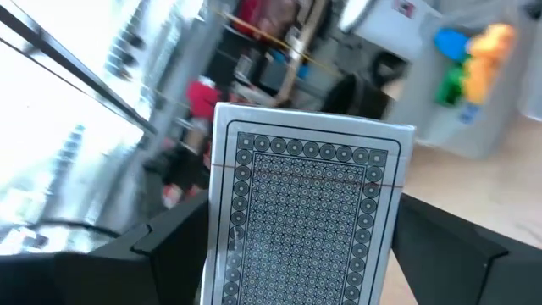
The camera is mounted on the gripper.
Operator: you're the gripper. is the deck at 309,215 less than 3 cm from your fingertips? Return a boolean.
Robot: True
